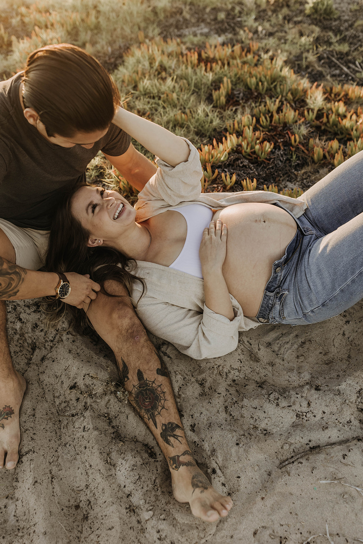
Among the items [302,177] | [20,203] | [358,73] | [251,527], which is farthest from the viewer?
[358,73]

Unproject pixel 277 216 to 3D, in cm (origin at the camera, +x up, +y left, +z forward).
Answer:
(49, -85, 295)

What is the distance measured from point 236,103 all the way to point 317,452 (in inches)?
204

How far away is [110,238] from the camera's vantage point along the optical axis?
9.53 ft

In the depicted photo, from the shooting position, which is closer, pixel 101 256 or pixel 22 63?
pixel 101 256

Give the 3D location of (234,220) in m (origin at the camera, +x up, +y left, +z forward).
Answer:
(0.45, -0.47, 2.92)

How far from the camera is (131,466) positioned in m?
2.50

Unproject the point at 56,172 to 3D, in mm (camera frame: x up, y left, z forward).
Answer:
(825, 1038, 2744)

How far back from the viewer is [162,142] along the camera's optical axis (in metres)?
2.70

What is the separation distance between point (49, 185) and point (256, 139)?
328 cm

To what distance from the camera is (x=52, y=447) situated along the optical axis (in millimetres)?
2605

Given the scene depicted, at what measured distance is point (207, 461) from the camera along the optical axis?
8.34 ft

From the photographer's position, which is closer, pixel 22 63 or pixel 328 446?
pixel 328 446

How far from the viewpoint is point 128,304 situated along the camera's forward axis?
285 cm

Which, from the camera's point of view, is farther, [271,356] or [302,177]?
[302,177]

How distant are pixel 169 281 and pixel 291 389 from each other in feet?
4.60

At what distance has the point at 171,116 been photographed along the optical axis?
520 cm

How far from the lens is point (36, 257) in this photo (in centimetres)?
313

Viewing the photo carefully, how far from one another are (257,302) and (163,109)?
3.97 metres

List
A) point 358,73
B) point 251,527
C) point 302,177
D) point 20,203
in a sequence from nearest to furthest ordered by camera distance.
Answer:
point 251,527 < point 20,203 < point 302,177 < point 358,73

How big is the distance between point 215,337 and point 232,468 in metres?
0.97

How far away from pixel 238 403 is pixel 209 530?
898 millimetres

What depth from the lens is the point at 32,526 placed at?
90.0 inches
